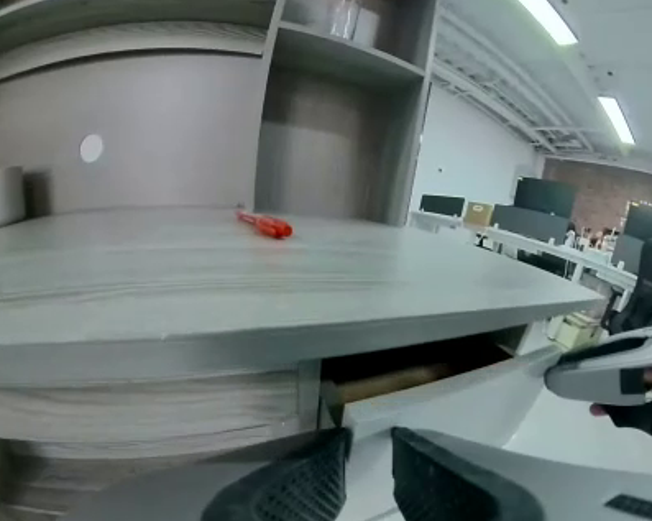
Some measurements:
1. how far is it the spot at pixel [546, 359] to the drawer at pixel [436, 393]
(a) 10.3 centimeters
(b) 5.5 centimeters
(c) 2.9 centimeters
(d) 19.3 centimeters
(a)
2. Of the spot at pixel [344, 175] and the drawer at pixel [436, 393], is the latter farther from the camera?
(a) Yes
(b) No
(b)
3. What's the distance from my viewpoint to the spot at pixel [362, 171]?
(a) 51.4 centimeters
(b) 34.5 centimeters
(a)
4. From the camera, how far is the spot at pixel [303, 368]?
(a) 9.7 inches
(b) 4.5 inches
(b)
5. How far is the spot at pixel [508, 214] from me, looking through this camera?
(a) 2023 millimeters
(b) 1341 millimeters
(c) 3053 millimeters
(a)
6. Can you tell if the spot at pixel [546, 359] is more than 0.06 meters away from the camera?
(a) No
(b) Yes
(b)
